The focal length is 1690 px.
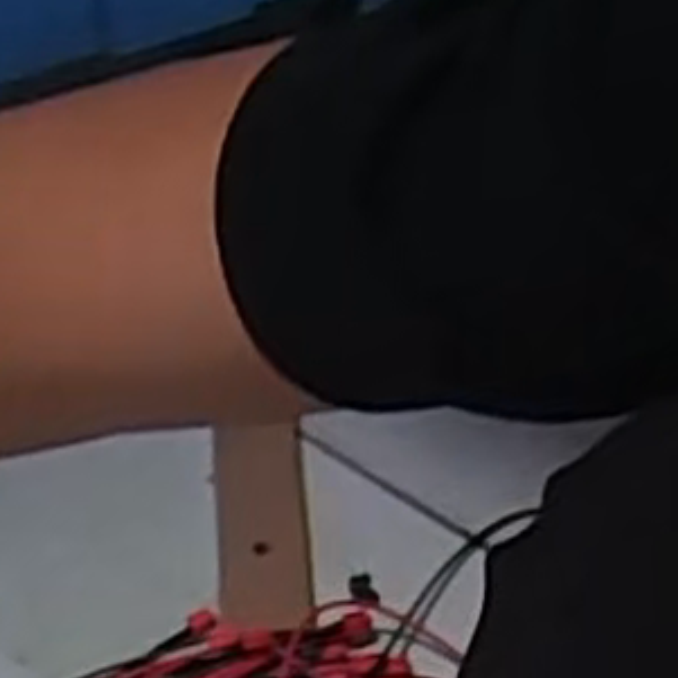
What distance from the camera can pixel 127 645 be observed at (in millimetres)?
768

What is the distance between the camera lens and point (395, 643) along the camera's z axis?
29.84 inches

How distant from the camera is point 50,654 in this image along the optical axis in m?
0.76

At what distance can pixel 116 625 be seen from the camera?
767 millimetres

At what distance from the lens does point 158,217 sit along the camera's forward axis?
0.955 ft

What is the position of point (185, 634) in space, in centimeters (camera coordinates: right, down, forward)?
(-7.0, 13.5, 76.0)

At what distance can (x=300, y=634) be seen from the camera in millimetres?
753

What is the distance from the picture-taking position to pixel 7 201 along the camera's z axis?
0.30m

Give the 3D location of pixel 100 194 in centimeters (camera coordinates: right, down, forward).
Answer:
(-4.2, -2.5, 29.5)

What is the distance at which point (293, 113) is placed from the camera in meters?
0.28

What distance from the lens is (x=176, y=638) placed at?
29.98 inches
